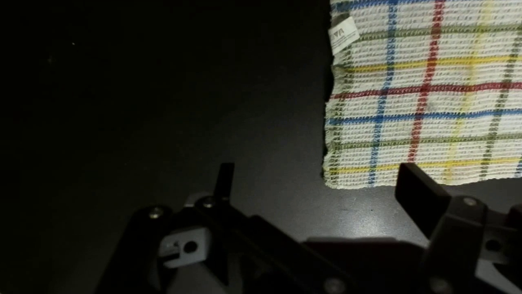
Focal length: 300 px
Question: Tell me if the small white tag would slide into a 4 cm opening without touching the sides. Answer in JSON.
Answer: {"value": true}

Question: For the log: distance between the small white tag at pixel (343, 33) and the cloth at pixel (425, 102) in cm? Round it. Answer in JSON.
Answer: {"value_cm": 11}

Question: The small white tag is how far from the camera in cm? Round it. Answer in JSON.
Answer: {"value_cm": 27}

